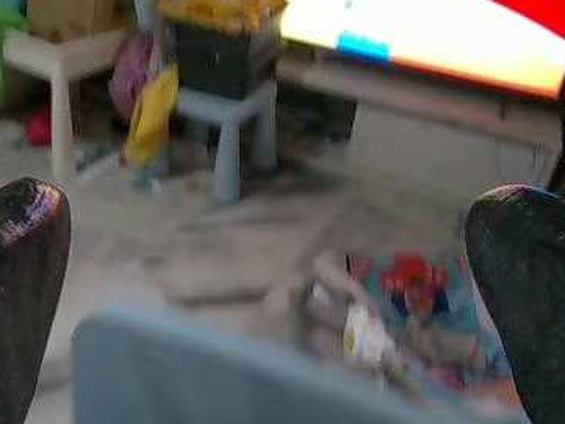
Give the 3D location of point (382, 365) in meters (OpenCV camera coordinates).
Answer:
(0.141, 0.218, 0.947)

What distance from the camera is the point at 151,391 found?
48.1 centimetres

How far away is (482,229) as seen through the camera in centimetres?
10.5

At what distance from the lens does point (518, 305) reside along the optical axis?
0.092 m

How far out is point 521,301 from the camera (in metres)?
0.091

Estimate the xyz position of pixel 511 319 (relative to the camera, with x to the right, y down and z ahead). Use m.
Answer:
(0.033, 0.015, 0.097)

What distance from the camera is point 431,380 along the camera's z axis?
89.8 centimetres

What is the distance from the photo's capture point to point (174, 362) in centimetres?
46.6

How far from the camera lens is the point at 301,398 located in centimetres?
44.2

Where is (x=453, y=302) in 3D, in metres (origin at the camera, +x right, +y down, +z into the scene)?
(0.332, 0.175, 1.305)

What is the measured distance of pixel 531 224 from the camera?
0.299ft

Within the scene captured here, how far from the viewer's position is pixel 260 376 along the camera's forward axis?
1.469 ft
